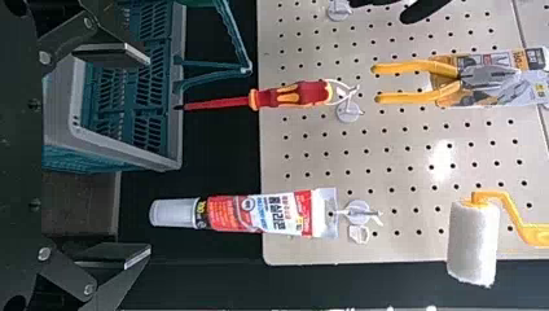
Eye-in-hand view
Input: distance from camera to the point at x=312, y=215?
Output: 302 millimeters
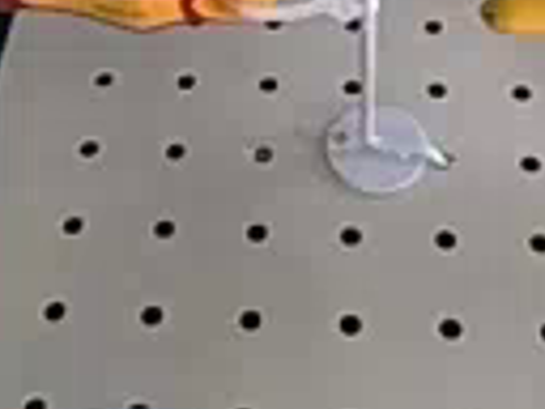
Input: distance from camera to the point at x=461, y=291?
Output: 279 millimeters
